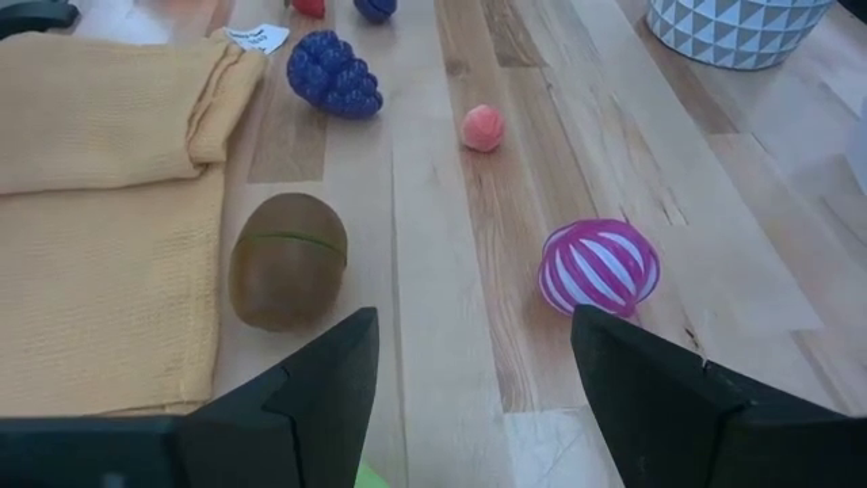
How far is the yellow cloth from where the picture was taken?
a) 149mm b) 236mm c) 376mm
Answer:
b
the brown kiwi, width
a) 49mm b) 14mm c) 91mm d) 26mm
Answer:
a
